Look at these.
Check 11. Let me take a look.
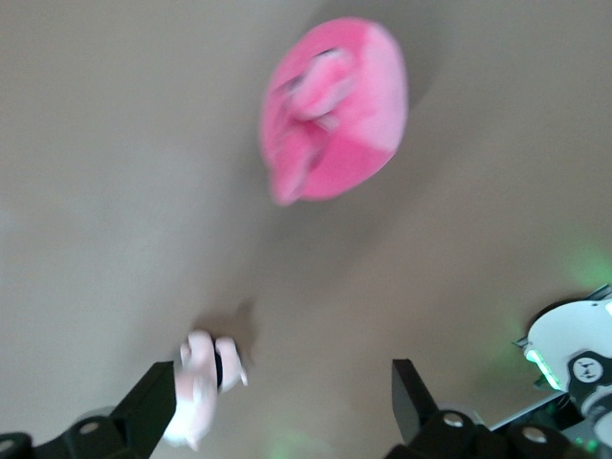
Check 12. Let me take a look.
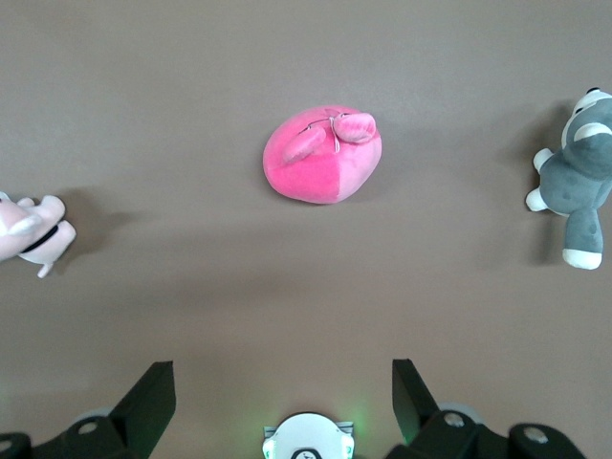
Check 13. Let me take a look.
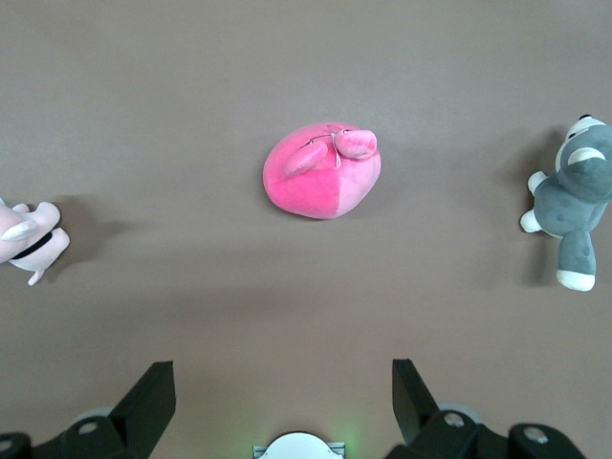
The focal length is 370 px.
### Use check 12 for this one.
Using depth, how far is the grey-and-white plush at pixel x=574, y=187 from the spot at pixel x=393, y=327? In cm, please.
~38.8 cm

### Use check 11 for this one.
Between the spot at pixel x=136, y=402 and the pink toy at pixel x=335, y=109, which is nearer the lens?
the spot at pixel x=136, y=402

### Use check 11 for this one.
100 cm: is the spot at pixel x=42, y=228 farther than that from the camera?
no

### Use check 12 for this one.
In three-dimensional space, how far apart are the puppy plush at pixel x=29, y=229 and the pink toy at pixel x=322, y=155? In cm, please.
~46.5 cm

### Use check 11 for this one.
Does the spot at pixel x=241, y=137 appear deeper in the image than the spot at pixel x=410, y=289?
no

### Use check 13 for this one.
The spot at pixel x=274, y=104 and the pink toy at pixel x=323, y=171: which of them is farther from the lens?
the spot at pixel x=274, y=104

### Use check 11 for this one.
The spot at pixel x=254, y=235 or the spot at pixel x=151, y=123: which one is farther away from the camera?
the spot at pixel x=254, y=235

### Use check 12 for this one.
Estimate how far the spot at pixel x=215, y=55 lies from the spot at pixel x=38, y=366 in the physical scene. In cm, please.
~69.6 cm

